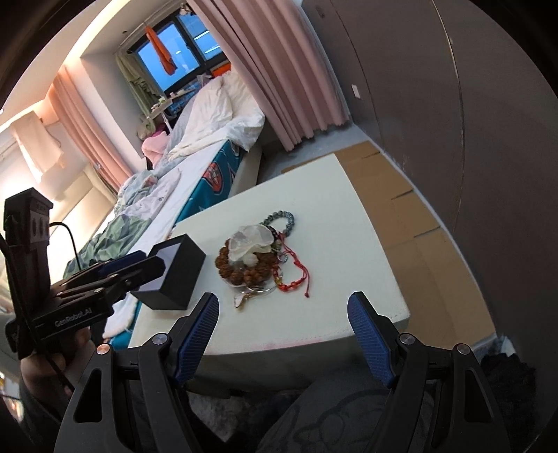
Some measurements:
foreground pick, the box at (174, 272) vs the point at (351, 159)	The box at (174, 272)
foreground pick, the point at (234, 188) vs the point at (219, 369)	The point at (219, 369)
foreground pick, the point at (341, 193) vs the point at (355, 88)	The point at (341, 193)
